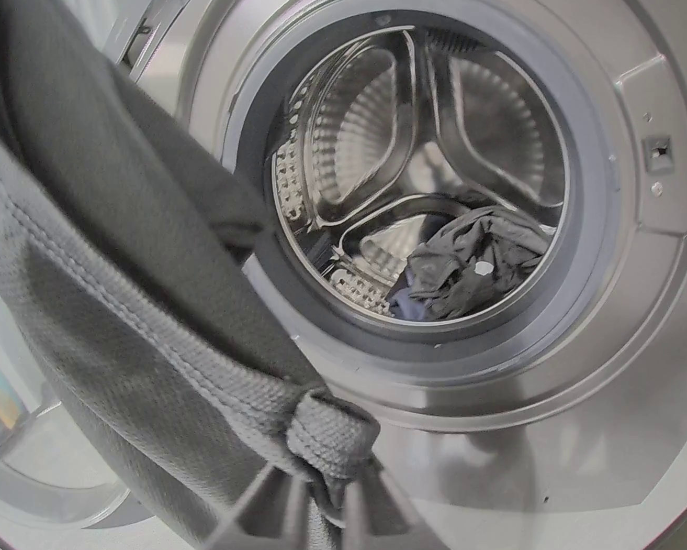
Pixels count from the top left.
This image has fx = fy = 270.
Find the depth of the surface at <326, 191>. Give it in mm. Roughly 538 millimetres.
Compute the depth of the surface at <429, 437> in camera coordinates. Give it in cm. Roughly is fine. Estimated at 28 centimetres.
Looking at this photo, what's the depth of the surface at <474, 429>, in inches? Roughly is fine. Looks like 10 inches.
